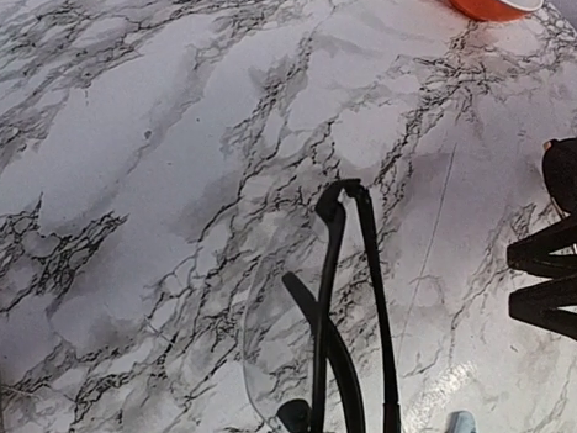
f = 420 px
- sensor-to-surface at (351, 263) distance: 10 inches
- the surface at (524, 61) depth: 14 inches
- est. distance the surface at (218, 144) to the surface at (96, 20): 6 inches
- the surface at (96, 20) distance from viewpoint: 11 inches
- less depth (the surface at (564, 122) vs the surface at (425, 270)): the surface at (425, 270)
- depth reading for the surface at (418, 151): 11 inches
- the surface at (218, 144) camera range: 10 inches
